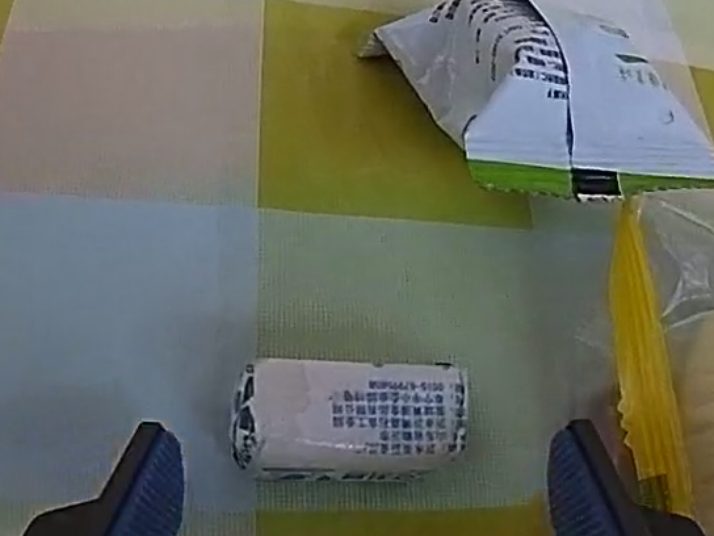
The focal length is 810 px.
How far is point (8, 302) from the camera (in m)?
0.131
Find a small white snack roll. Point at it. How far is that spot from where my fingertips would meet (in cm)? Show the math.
Where the fingertips would meet: at (365, 451), depth ≈ 13.1 cm
Small white snack roll: at (309, 419), depth ≈ 11.4 cm
Ahead = object depth - fingertip depth = 11.4 - 13.1 = -1.7 cm
Right of the fingertips ≈ -0.8 cm
Down from the fingertips ≈ -0.9 cm
Total distance = √(ahead² + right² + down²) = √((-1.7)² + (-0.8)² + (-0.9)²) = 2.1 cm
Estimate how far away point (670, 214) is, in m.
0.136
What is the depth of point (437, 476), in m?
0.135
